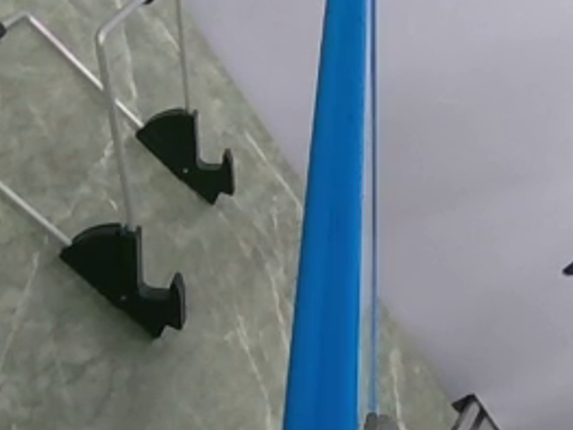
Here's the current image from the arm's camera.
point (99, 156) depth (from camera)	21.9 inches
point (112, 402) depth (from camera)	17.2 inches
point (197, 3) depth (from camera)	32.0 inches
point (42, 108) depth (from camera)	21.3 inches
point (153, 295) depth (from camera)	18.8 inches
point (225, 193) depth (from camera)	24.6 inches
